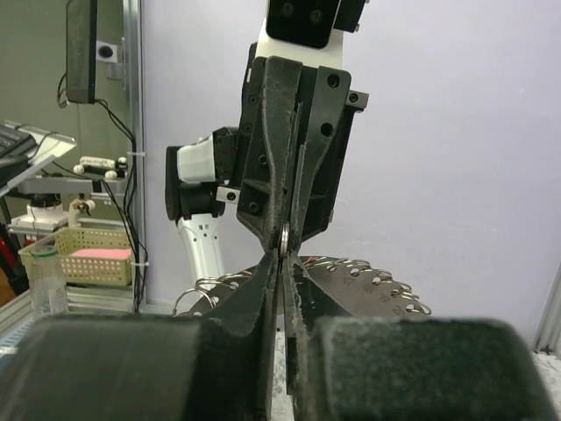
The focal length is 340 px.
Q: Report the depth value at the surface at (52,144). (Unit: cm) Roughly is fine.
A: about 59 cm
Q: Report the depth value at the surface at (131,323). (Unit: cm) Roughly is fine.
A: about 3 cm
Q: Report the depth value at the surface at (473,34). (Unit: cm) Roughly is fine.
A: about 68 cm
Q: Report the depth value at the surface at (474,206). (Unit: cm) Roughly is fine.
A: about 77 cm
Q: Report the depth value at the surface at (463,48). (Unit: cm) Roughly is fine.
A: about 69 cm
